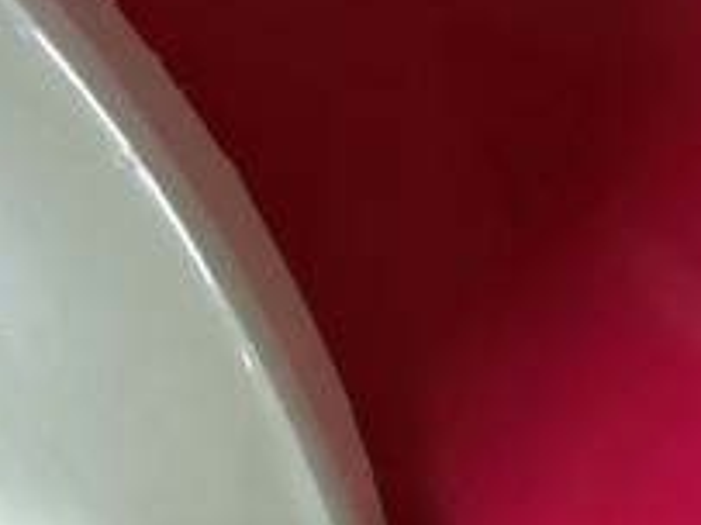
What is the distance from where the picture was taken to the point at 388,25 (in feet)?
0.263

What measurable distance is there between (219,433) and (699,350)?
41 mm

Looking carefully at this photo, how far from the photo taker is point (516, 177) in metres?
0.082

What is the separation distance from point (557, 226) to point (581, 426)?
17 mm

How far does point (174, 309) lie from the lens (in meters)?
0.094

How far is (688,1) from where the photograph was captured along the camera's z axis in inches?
2.90

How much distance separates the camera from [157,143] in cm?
9.0

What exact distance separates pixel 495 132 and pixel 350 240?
15 millimetres

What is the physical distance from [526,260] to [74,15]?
0.132ft

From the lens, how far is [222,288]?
0.303ft

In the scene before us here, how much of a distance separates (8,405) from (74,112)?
0.094ft

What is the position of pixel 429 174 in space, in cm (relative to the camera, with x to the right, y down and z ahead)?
(0.6, -0.7, 8.4)

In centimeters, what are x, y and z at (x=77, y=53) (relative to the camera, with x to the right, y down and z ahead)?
(-2.1, -1.7, 9.0)

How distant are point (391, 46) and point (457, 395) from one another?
28 millimetres

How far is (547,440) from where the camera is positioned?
9.0 cm

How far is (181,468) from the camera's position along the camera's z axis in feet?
0.326

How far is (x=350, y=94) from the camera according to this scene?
0.083 m

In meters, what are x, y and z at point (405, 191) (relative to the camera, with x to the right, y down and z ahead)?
(0.004, -0.005, 0.085)
